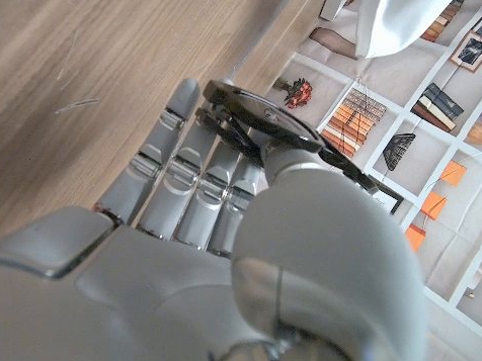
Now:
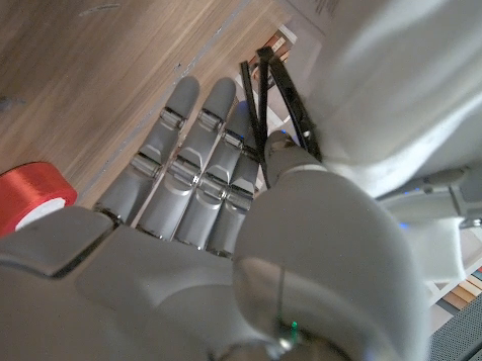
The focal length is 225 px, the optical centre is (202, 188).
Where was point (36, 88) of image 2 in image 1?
[7, 190]
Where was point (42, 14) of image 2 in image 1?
[12, 116]
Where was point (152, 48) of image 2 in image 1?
[137, 134]
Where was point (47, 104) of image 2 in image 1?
[20, 205]
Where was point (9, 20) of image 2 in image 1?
out of view
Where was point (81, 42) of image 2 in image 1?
[59, 138]
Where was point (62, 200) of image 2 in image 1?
hidden
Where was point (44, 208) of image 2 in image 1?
hidden
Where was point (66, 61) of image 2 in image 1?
[42, 158]
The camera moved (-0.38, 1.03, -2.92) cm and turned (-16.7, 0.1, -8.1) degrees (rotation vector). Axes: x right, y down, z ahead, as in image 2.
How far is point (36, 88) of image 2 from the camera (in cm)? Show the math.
In image 1: (7, 190)
Lens distortion: small, but non-square pixels can throw off triangulation
Depth: about 19.0 cm
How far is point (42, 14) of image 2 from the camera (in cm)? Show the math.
In image 1: (12, 116)
Lens distortion: small, but non-square pixels can throw off triangulation
Depth: about 15.5 cm
